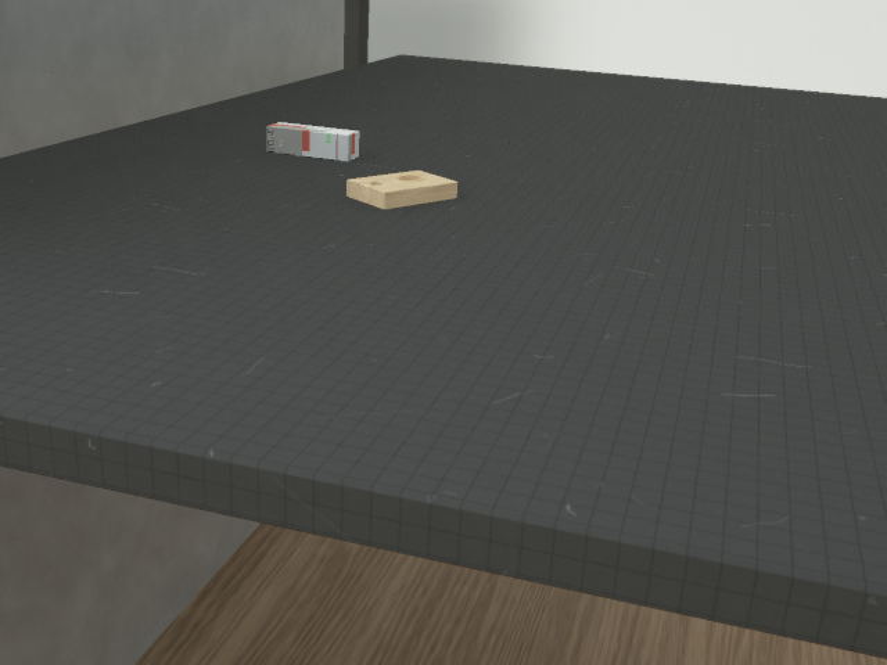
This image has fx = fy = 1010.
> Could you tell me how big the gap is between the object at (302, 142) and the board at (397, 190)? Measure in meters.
0.114
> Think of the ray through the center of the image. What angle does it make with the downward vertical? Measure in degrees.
69
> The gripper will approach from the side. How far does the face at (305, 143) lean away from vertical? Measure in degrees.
0
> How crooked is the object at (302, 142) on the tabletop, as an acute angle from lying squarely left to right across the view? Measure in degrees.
18
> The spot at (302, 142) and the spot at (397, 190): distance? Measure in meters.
0.216
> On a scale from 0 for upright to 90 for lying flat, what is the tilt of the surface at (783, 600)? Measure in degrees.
0
